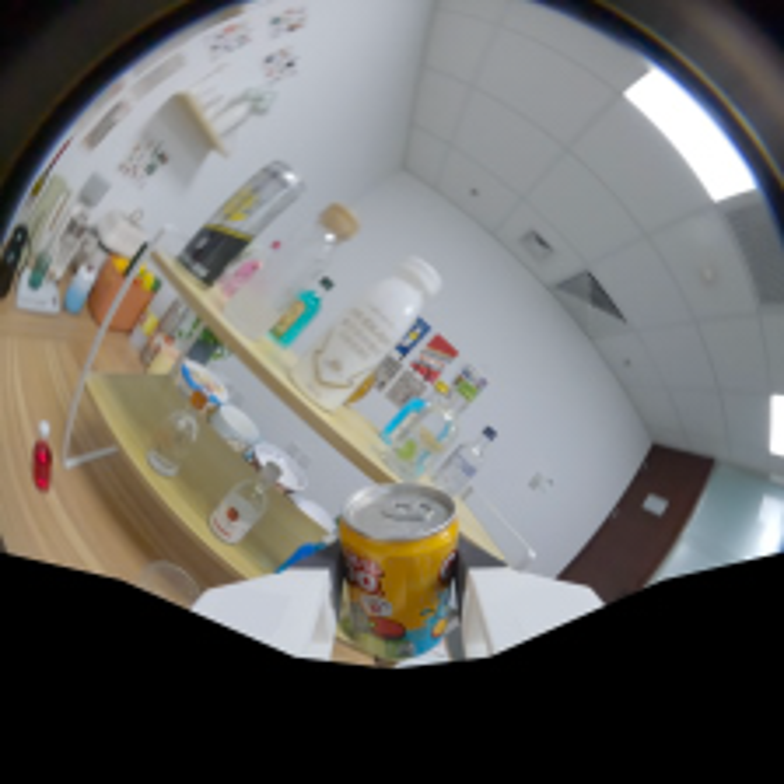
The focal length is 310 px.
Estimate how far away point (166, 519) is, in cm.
34.3
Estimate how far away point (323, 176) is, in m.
1.42
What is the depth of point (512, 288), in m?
2.12
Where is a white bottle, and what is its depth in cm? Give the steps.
Position in the image: (355, 348)
Endpoints: (350, 311), (387, 348)
Size in the image = √((387 − 350)² + (348 − 311)²) = 52 px
True size ≈ 4.2 cm
Distance from the camera = focal length × true size ÷ size in the image = 310 × 4.2 ÷ 52 = 25.0 cm
